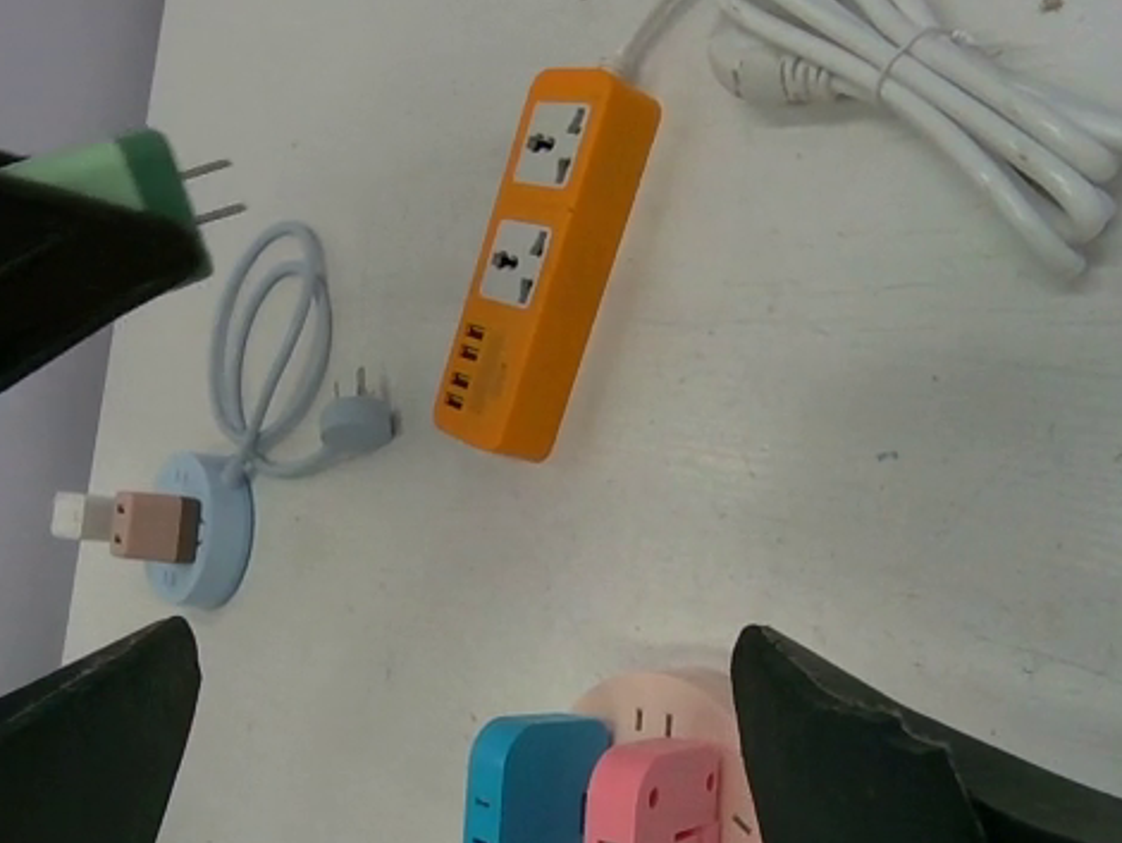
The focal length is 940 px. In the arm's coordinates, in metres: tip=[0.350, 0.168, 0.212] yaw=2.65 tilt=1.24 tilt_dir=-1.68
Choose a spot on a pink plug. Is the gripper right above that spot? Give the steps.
Pink plug: at (652, 798)
Where the gripper would land: (949, 679)
Offset right in the picture ≈ -0.056 m
Offset up in the picture ≈ -0.035 m
Picture right, in the arm's axes = (cos(yaw), sin(yaw)) = (cos(2.65), sin(2.65)) = (-0.882, 0.472)
Picture up, in the arm's axes = (-sin(yaw), cos(yaw)) = (-0.472, -0.882)
Move = offset right × picture right + offset up × picture up = -0.056 × (-0.882, 0.472) + (-0.035) × (-0.472, -0.882) = (0.066, 0.004) m
Target = tip + move = (0.350, 0.168) + (0.066, 0.004) = (0.416, 0.172) m
Length of the move = √(0.066² + 0.004²) = 0.066 m
Lined up (within 0.02 m)? 0.066 ≥ 0.02, so no
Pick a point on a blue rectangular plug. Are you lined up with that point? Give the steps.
Blue rectangular plug: at (531, 762)
Where the gripper would land: (949, 679)
Offset right in the picture ≈ -0.105 m
Offset up in the picture ≈ -0.027 m
Picture right, in the arm's axes = (cos(yaw), sin(yaw)) = (cos(2.65), sin(2.65)) = (-0.882, 0.472)
Picture up, in the arm's axes = (-sin(yaw), cos(yaw)) = (-0.472, -0.882)
Move = offset right × picture right + offset up × picture up = -0.105 × (-0.882, 0.472) + (-0.027) × (-0.472, -0.882) = (0.105, -0.026) m
Target = tip + move = (0.350, 0.168) + (0.105, -0.026) = (0.455, 0.142) m
Length of the move = √(0.105² + (-0.026)²) = 0.108 m
Lined up (within 0.02 m)? 0.108 ≥ 0.02, so no
